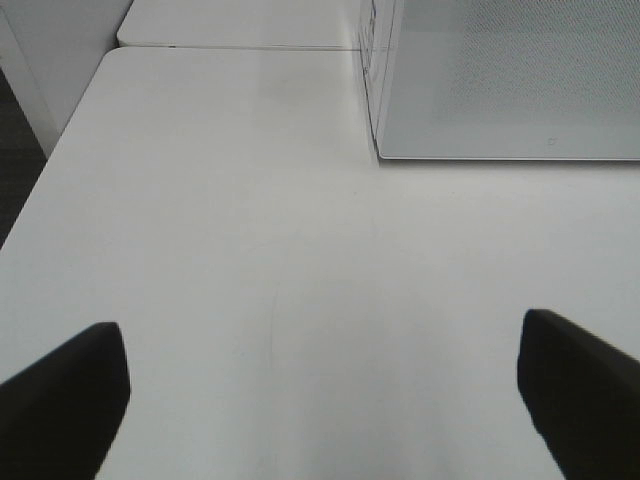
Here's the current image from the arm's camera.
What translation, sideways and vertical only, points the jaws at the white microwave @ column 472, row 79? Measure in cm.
right by 14.4, then up by 3.1
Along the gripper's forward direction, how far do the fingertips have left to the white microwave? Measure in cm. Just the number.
35.9
